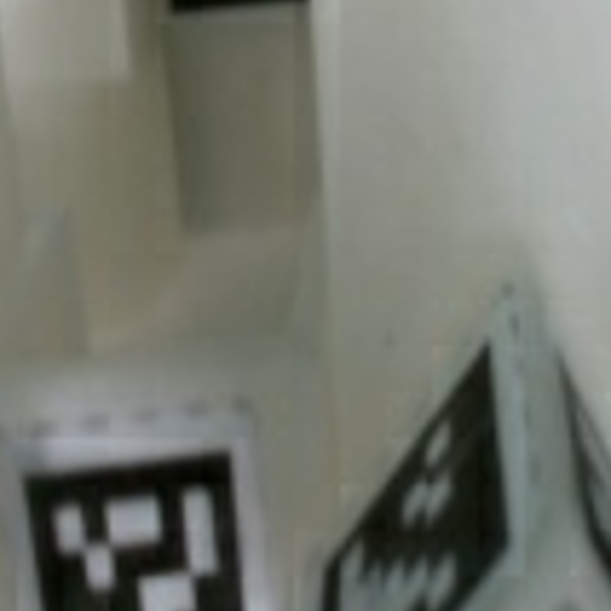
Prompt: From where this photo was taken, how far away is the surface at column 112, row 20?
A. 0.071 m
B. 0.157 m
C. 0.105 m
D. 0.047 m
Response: B

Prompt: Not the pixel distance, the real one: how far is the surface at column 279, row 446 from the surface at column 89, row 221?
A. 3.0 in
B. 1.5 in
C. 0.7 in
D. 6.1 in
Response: A

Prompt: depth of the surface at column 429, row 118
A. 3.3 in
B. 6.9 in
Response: A

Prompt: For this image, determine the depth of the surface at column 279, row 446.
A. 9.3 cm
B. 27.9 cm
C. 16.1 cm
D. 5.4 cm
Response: A

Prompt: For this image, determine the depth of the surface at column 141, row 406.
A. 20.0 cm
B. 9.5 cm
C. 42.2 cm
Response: B

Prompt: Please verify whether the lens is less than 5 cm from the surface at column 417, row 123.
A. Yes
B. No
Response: B

